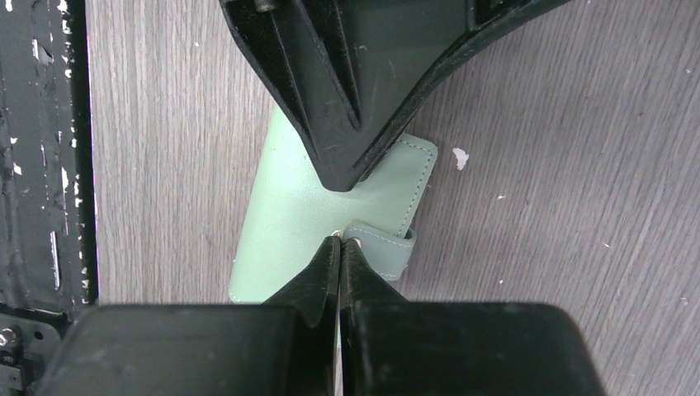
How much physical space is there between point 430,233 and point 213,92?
0.419ft

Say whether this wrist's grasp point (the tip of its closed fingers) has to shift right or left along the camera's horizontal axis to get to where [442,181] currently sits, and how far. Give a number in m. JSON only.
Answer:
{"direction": "right", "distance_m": 0.050}

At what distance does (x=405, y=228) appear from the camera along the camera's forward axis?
0.499ft

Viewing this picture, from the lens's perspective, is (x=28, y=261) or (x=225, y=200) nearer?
(x=225, y=200)

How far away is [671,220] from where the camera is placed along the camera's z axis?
0.532ft

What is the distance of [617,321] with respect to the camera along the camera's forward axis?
0.178m

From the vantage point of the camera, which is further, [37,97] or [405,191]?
[37,97]

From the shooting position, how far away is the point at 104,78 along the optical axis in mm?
180

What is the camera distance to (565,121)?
0.515 ft

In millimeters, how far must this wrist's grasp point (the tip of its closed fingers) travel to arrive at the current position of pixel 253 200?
49

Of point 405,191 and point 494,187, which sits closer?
point 405,191

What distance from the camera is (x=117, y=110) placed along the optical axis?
0.600 feet

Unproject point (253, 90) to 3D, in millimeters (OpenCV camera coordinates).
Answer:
(-44, -54, 171)

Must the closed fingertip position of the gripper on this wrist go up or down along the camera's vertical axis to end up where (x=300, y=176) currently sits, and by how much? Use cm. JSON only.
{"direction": "up", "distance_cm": 2.9}

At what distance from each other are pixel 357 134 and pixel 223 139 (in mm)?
90

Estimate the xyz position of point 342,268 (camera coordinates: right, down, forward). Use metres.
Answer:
(-0.001, 0.020, 0.110)

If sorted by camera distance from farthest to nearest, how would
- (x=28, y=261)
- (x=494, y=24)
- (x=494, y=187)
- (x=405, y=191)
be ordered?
(x=28, y=261) → (x=494, y=187) → (x=405, y=191) → (x=494, y=24)

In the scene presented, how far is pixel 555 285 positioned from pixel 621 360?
56 millimetres

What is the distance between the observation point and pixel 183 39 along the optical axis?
16.9cm

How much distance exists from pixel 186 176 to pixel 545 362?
0.189 meters

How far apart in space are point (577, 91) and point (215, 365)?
6.96 inches

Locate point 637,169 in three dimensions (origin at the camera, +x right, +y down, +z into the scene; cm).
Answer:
(13.1, -1.5, 15.8)

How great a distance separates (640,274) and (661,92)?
0.277 feet

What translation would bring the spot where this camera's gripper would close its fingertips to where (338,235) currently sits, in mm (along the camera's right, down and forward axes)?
(0, -4, 5)

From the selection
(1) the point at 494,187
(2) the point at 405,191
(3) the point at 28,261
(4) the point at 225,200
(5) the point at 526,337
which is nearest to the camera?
(5) the point at 526,337

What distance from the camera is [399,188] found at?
5.83 inches

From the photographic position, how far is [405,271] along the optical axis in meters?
0.186
